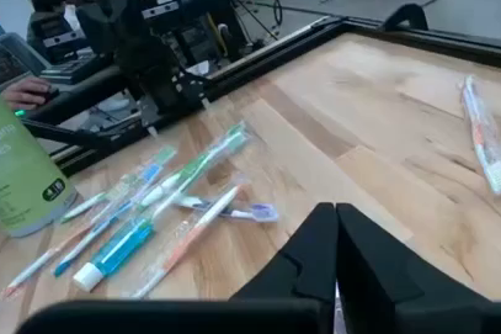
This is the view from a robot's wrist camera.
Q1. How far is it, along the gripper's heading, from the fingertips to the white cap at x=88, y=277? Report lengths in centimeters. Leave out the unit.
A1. 23.1

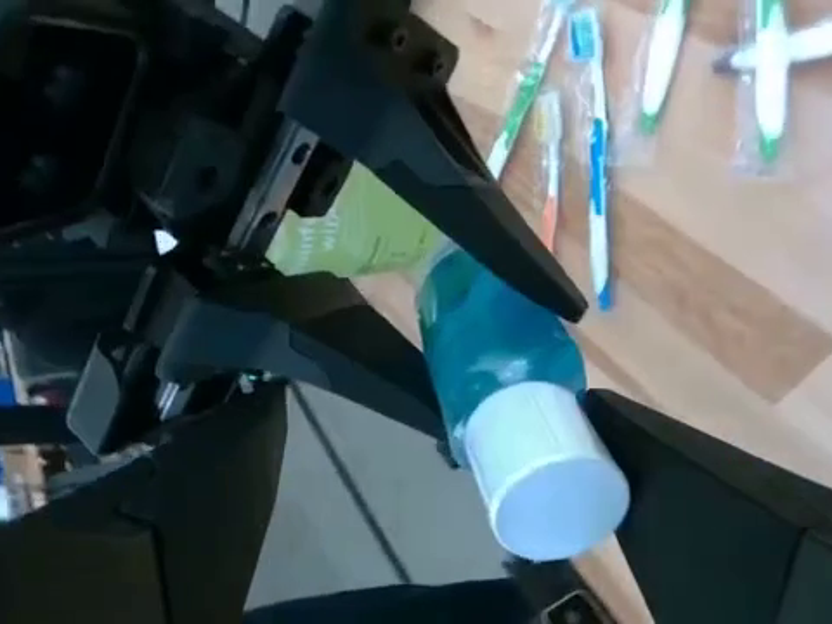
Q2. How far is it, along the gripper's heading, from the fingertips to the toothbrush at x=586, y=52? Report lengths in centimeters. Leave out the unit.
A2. 28.0

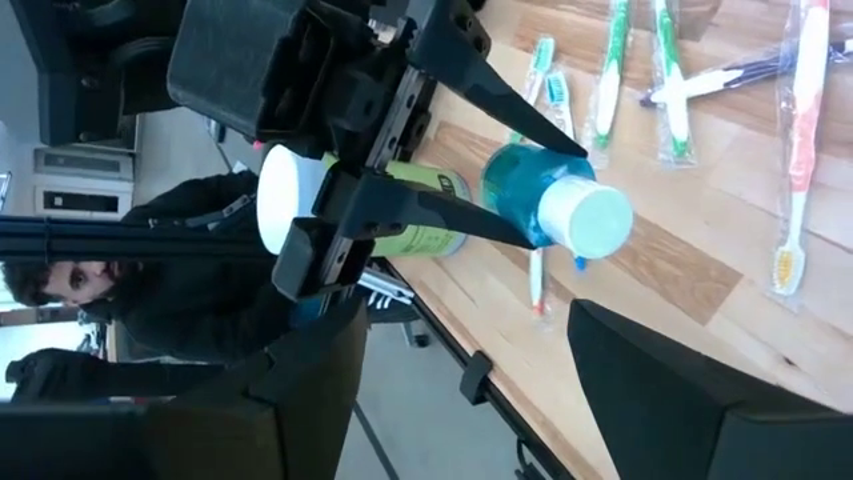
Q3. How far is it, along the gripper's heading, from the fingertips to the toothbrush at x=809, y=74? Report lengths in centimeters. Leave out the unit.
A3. 18.3

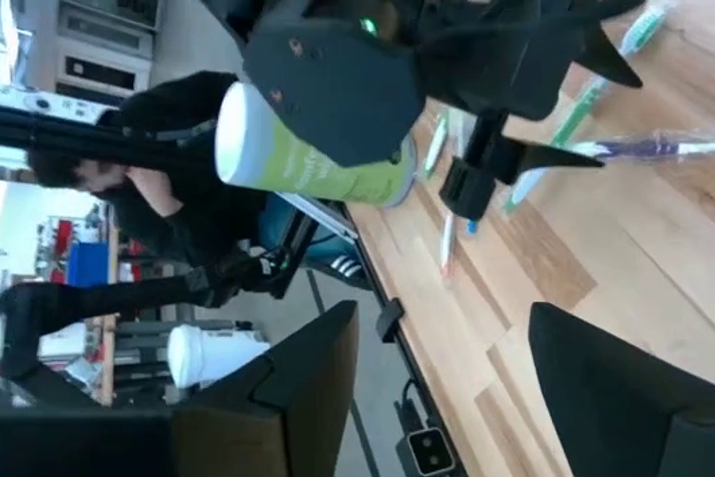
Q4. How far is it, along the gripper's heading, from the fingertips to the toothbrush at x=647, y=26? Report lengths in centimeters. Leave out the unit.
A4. 26.4

